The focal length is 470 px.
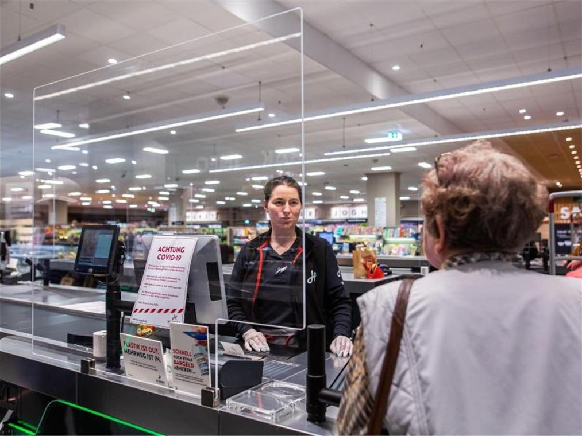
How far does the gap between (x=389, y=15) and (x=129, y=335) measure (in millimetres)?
5032

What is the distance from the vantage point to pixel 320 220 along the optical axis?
13257 mm

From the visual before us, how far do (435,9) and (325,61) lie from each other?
1458 mm

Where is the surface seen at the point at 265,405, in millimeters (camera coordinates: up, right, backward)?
(-548, -75, -1359)

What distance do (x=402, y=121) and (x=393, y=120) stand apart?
9.5 inches

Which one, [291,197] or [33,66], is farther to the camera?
[33,66]

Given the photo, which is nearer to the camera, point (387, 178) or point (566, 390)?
point (566, 390)

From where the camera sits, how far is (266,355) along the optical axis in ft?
6.20

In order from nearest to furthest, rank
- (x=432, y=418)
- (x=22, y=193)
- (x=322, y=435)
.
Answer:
(x=432, y=418)
(x=322, y=435)
(x=22, y=193)

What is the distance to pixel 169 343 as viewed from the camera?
167 cm

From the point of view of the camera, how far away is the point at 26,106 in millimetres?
8284

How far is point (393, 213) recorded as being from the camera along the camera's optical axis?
1493cm

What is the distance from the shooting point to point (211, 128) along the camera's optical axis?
2914 mm

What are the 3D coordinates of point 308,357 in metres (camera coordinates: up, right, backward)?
(-0.38, 0.05, -1.29)

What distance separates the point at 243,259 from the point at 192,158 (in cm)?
132

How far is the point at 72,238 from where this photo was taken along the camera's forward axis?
22.4 ft

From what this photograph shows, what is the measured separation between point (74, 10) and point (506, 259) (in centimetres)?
557

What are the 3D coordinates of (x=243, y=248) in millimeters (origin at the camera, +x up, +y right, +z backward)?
(-134, -209, -2043)

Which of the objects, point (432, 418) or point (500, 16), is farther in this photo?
point (500, 16)

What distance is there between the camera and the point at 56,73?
22.5 ft

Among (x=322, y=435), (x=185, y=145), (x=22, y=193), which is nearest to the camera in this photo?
(x=322, y=435)

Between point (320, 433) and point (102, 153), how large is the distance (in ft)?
14.2

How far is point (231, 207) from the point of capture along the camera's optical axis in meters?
2.36
